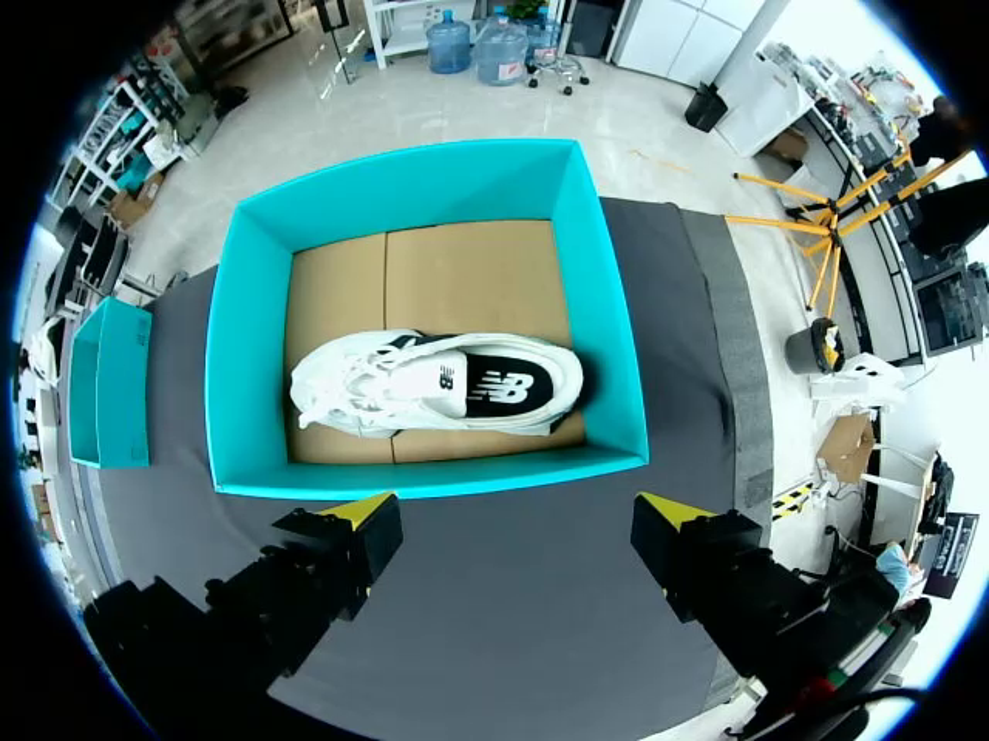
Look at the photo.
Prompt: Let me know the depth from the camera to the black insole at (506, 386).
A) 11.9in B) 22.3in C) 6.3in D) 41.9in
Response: A) 11.9in

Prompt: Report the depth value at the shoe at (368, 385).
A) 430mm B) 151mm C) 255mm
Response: C) 255mm

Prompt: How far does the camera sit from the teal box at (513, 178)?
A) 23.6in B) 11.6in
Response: B) 11.6in

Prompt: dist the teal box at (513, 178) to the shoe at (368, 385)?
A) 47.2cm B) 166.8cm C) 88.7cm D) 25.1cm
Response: D) 25.1cm

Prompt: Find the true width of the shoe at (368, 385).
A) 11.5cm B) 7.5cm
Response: B) 7.5cm

